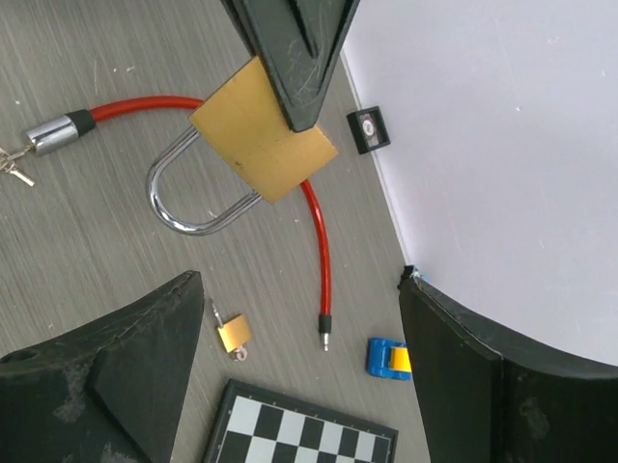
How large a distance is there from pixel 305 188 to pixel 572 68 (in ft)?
1.224

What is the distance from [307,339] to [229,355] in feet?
0.401

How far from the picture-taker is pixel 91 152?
41.3 cm

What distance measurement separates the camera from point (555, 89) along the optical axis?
1.767ft

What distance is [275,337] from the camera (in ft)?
1.746

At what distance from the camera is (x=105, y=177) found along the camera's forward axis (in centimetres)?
41.9

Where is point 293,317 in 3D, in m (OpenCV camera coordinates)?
(-0.021, 0.115, 0.554)

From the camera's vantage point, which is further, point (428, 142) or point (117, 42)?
point (428, 142)

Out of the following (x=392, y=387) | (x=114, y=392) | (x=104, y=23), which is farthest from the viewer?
(x=392, y=387)

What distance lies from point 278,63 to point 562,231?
1.782 ft

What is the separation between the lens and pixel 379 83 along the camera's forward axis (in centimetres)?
70.3

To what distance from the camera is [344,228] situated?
64.6 centimetres

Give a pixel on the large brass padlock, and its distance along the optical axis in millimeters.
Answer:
(265, 130), 216 millimeters

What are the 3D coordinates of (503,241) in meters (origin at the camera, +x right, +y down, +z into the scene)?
(0.300, 0.016, 0.641)

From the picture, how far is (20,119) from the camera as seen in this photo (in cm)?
37.7

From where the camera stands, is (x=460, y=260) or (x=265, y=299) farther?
(x=460, y=260)

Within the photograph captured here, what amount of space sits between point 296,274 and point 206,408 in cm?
20.2

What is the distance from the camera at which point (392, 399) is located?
2.187 ft
